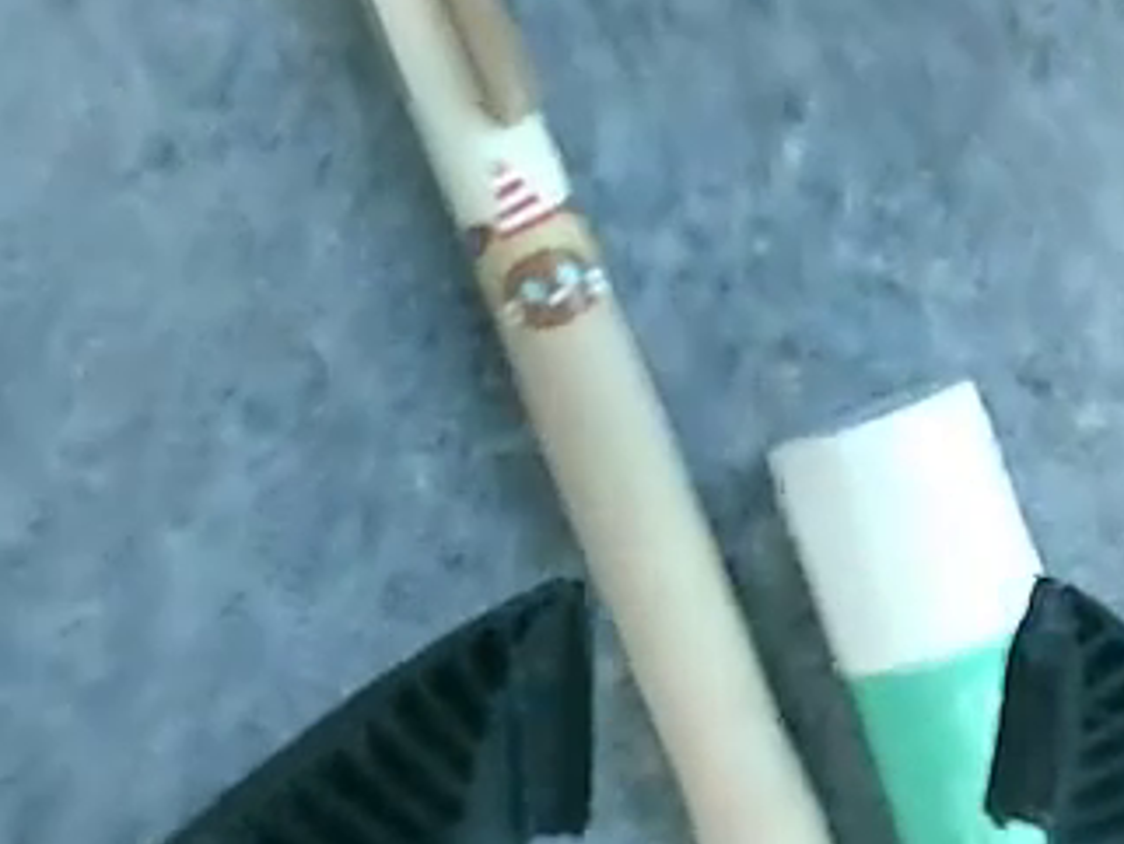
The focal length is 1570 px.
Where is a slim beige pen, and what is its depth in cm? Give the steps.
Position in the image: (586, 393)
Edges: (487, 302), (598, 259)
Apparent size = √((598 − 487)² + (302 − 259)²) = 119 px
Actual size ≈ 1.1 cm
Depth = focal length × actual size ÷ apparent size = 1570 × 1.1 ÷ 119 = 14.5 cm
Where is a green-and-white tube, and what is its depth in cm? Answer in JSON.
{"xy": [915, 544], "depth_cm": 13.8}
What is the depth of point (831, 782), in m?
0.153
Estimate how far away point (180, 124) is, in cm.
14.7
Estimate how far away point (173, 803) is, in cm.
14.4
